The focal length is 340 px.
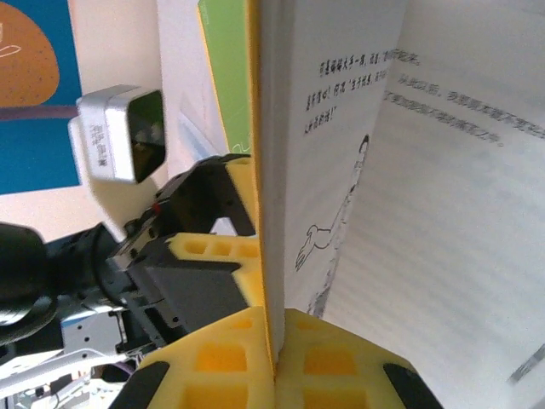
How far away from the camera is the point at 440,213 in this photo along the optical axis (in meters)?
0.187

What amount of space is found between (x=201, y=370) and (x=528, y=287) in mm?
161

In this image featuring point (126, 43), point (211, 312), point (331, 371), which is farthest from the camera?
point (126, 43)

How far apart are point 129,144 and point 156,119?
0.103ft

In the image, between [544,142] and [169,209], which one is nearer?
[544,142]

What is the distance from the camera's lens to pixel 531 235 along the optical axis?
0.150m

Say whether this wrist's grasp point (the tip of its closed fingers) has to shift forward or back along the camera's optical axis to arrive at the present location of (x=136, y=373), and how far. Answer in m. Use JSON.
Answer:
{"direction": "back", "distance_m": 0.033}

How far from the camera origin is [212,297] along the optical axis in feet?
0.439

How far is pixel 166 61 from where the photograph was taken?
56.9cm

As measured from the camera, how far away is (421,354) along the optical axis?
21.3 centimetres

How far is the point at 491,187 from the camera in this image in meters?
0.162

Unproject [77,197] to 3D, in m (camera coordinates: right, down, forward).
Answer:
(-0.380, -0.014, 0.651)

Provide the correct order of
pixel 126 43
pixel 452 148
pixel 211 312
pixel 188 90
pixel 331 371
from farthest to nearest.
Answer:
pixel 126 43, pixel 188 90, pixel 452 148, pixel 211 312, pixel 331 371

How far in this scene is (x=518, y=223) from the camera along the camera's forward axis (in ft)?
0.505

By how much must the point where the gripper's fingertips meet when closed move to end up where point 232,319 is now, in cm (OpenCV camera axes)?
(-1.1, -0.5, -1.2)

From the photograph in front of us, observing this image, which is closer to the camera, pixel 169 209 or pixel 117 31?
pixel 169 209

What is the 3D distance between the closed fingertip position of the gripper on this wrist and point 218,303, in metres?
0.047

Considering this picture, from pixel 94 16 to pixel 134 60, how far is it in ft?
0.290

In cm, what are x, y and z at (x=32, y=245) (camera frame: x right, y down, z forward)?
(-13.2, 2.3, 18.4)

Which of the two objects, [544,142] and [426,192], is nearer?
[544,142]

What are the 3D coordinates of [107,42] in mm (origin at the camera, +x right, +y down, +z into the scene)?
(-294, -292, 596)

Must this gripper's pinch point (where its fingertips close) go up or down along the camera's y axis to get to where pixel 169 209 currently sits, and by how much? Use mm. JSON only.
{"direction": "up", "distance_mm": 31}

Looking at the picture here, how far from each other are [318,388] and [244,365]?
1.9 cm

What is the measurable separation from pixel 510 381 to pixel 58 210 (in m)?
0.715

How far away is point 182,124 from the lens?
0.548m

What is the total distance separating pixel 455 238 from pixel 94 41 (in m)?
0.654

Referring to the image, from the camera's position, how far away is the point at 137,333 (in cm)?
41.7
